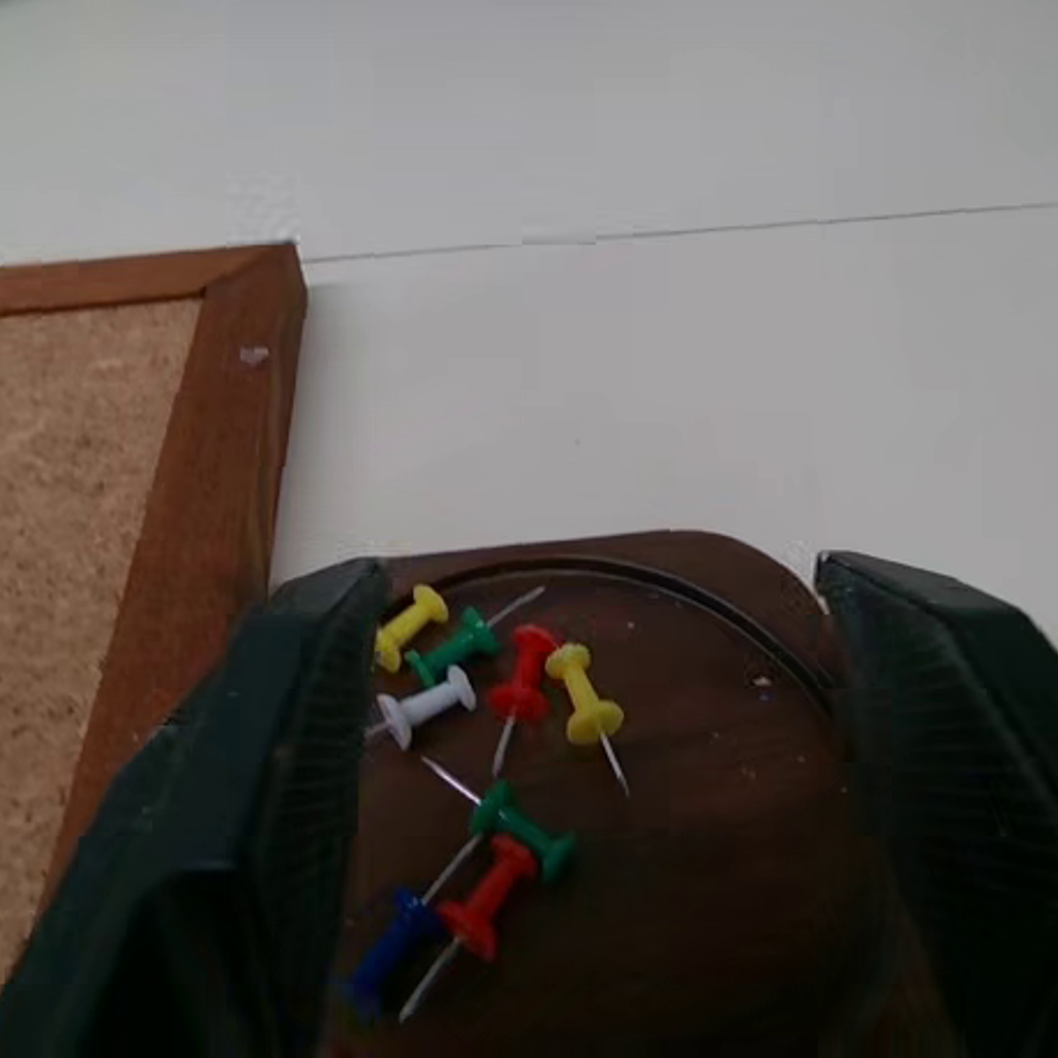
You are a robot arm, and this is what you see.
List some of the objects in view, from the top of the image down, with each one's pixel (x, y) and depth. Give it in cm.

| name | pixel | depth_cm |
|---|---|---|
| yellow push pin | [426, 608] | 14.1 |
| green push pin | [474, 636] | 13.8 |
| red push pin | [520, 696] | 13.0 |
| white push pin | [400, 717] | 12.9 |
| yellow push pin | [594, 719] | 12.7 |
| green push pin | [495, 811] | 12.0 |
| dark wooden tray | [733, 902] | 11.2 |
| red push pin | [470, 922] | 11.0 |
| blue push pin | [414, 925] | 11.1 |

